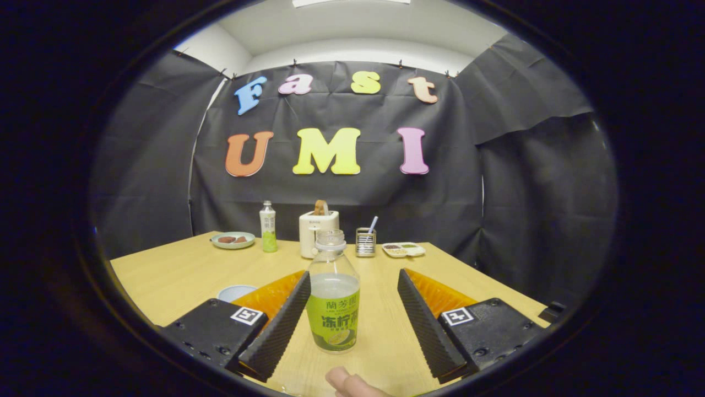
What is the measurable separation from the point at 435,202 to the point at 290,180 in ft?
2.490

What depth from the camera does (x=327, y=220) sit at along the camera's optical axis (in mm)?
557

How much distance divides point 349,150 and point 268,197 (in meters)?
0.502

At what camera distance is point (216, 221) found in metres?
0.801

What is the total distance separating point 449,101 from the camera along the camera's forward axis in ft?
2.914

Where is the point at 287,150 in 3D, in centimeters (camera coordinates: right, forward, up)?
(-37.5, 86.0, 31.7)

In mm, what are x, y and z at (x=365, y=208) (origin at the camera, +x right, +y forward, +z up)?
(41, 860, -37)

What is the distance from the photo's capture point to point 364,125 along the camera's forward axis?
89.6 cm

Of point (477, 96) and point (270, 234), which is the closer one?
point (270, 234)

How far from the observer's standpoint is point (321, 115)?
0.888 meters

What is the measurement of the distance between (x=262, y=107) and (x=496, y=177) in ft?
4.844

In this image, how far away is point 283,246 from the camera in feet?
2.267

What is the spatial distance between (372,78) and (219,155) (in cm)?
114.7

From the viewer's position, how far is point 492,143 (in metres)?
0.730

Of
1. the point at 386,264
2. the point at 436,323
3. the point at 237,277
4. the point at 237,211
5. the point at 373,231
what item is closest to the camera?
the point at 436,323

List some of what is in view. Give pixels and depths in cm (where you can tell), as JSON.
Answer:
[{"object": "worktop", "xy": [182, 270]}, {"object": "bottle", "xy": [332, 295], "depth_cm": 13.4}]

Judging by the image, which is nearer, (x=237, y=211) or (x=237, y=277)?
(x=237, y=277)

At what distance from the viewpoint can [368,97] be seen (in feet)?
2.969
